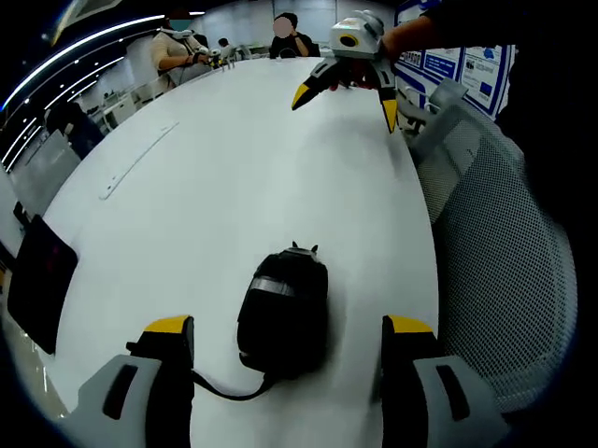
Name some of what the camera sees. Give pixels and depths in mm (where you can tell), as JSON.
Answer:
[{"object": "mesh chair", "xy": [486, 244]}, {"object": "tape measure", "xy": [283, 311], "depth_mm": 91}]

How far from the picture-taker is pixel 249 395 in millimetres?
126

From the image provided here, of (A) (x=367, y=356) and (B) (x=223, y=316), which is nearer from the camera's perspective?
(A) (x=367, y=356)

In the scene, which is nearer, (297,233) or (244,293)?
(244,293)

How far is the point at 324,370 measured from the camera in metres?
0.143

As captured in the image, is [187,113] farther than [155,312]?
Yes

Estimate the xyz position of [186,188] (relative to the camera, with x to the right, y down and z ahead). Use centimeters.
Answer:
(-17.3, -6.4, 27.8)

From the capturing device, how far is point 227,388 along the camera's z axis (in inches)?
5.09

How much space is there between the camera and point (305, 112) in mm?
417

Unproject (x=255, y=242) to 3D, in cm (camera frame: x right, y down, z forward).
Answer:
(-4.5, 1.6, 22.2)

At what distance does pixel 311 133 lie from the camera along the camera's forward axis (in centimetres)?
35.3

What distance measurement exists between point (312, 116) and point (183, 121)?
37.3 cm

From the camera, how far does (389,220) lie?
0.765 ft

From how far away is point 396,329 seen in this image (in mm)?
88

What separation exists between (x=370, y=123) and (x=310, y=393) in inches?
19.39

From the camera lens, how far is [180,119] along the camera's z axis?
0.466 m

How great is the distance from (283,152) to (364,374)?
0.328m

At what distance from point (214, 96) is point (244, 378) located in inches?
31.64
